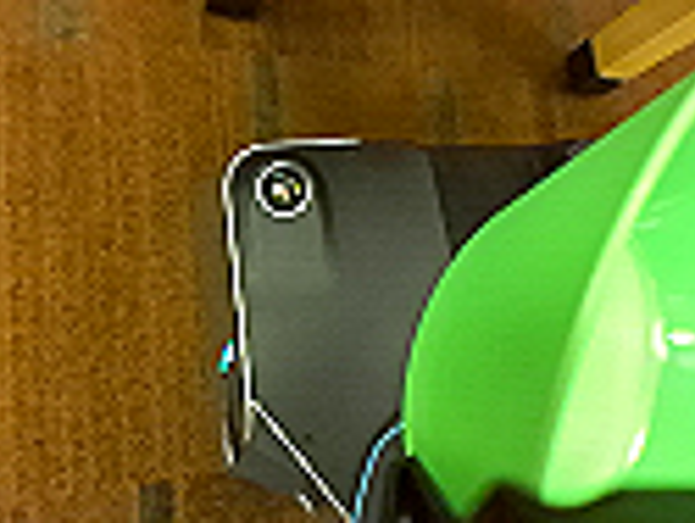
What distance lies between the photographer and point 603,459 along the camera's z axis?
6.38 inches

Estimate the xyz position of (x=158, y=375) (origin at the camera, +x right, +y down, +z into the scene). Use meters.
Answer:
(-0.266, 0.160, 0.703)

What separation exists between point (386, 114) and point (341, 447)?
61.0cm

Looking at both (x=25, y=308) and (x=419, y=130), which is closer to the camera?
(x=25, y=308)

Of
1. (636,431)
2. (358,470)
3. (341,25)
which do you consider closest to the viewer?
(636,431)

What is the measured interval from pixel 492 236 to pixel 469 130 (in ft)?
2.801

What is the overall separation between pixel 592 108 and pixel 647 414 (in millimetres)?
1013

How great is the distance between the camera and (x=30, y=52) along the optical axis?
2.346ft

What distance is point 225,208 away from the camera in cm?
48.5

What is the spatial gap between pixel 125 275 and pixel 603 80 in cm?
91.9

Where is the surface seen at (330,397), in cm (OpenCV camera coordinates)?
(-1.5, 12.4, 45.6)

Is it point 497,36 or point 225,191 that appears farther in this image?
point 497,36

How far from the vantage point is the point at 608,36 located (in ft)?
3.031

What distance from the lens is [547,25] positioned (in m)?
1.025

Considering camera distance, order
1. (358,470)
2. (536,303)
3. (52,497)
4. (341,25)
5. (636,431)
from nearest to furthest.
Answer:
(536,303)
(636,431)
(358,470)
(52,497)
(341,25)

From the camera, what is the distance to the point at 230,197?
480mm

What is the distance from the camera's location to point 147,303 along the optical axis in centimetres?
71.3

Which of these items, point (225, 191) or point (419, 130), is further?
point (419, 130)

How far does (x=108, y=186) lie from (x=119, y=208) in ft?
0.119

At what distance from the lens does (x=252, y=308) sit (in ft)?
1.506

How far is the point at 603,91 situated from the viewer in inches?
39.90

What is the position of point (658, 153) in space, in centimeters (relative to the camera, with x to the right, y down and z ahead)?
(5.6, -1.9, 9.1)

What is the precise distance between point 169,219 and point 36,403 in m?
0.301
